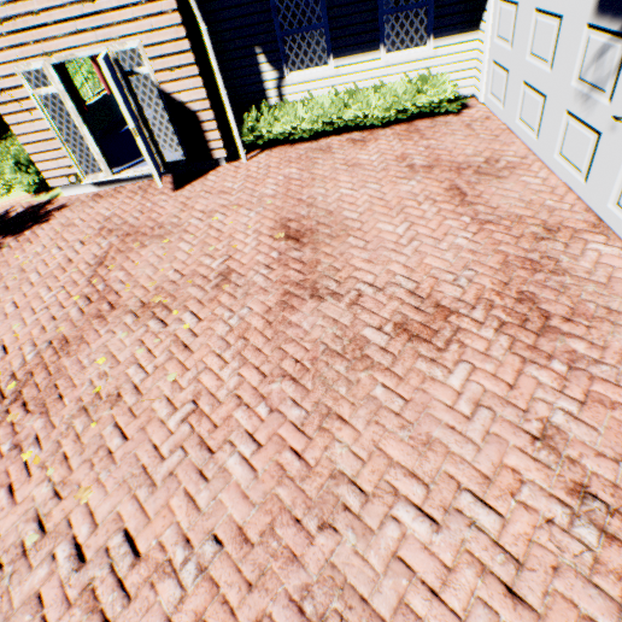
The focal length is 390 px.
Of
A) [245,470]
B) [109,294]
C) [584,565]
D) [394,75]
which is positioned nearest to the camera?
[584,565]

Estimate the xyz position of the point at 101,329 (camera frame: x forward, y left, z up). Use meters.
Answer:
(5.04, 2.69, -0.23)

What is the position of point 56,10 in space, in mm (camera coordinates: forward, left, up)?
(6419, 4288, 5074)

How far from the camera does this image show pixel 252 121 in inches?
318

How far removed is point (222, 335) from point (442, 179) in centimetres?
421

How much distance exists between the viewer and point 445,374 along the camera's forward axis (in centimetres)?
352

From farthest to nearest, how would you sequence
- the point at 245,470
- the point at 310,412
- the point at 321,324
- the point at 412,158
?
the point at 412,158 > the point at 321,324 > the point at 310,412 > the point at 245,470

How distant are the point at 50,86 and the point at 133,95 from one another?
5.83 feet

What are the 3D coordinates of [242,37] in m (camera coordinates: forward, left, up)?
(7.55, 1.35, 5.46)

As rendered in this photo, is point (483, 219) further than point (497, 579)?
Yes

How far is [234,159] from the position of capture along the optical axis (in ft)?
27.7

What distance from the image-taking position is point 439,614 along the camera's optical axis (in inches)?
93.2

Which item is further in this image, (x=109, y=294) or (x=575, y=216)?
(x=109, y=294)

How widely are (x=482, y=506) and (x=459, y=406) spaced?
2.58 feet

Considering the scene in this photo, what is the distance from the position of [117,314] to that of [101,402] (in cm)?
146

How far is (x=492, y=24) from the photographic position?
22.2 feet

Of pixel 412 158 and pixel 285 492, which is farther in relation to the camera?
pixel 412 158

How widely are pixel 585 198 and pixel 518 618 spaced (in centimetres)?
460

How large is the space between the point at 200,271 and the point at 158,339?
49.9 inches

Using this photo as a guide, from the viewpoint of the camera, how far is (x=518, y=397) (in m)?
3.22

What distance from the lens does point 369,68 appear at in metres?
7.85

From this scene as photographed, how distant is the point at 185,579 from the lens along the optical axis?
2.80m

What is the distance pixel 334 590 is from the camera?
2564 mm
